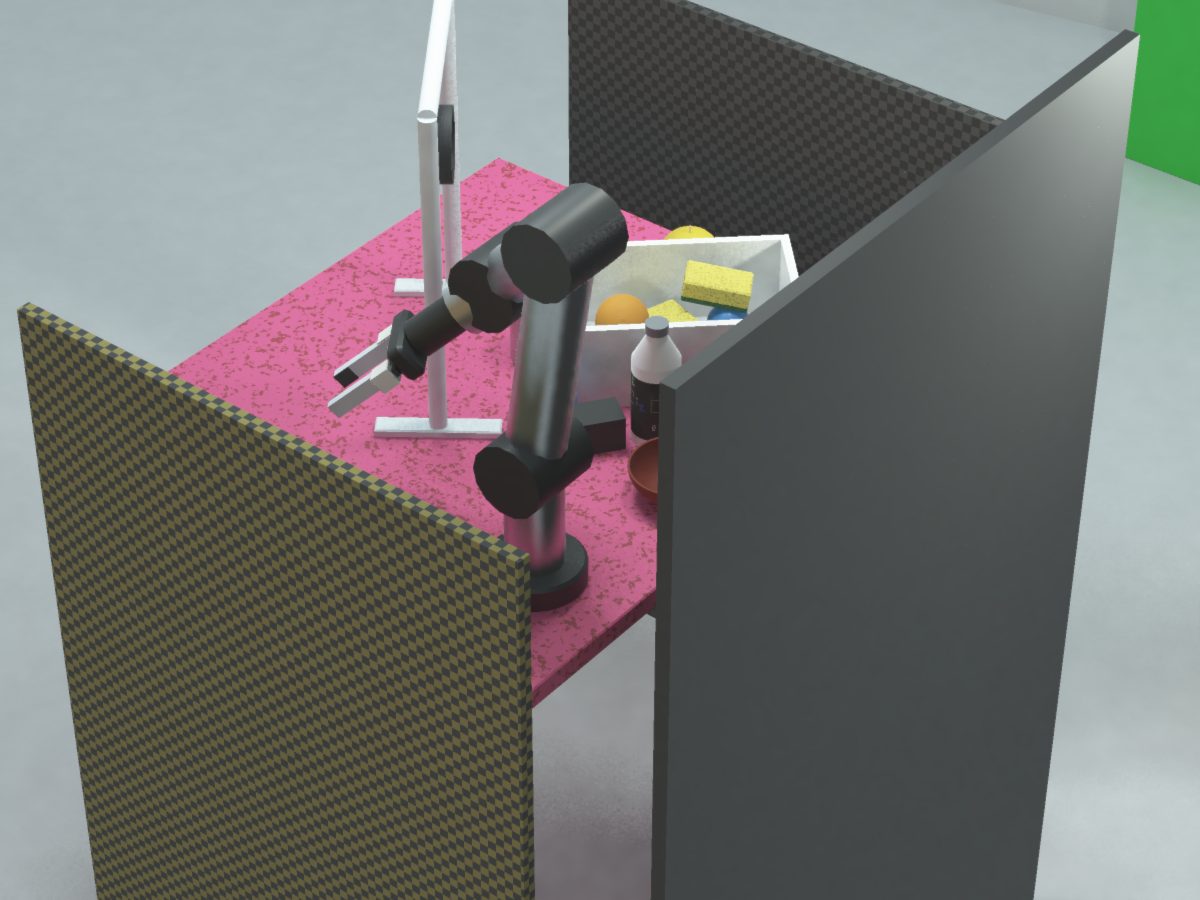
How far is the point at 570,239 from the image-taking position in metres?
3.259

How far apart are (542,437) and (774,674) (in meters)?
0.375

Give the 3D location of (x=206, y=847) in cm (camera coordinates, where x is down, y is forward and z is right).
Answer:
(52.6, 405.5, -52.1)

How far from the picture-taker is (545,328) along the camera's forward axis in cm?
335.2

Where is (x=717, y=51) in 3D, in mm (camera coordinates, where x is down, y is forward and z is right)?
(-556, 4271, 164)

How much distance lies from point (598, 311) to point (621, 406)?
0.412 feet

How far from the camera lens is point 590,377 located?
388.3 centimetres

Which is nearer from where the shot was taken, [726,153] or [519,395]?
[519,395]

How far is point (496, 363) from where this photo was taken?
13.092 feet

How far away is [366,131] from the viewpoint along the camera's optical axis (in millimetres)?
6178

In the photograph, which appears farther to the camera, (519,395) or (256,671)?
(256,671)

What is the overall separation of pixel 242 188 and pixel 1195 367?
1874 millimetres

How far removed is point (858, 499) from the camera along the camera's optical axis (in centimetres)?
346.4

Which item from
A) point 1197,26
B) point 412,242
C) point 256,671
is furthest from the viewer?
point 1197,26

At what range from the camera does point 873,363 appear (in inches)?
132.35

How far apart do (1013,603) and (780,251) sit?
55.0 cm

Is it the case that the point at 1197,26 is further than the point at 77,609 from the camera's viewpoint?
Yes

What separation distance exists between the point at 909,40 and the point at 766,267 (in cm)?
256.1

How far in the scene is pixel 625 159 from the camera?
4493 millimetres

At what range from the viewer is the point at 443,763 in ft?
11.829

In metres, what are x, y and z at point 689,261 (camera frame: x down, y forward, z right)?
(-0.245, 3.984, 0.116)

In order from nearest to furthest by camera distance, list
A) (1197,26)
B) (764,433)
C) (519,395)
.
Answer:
(764,433), (519,395), (1197,26)

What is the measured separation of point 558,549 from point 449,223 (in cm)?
64.0
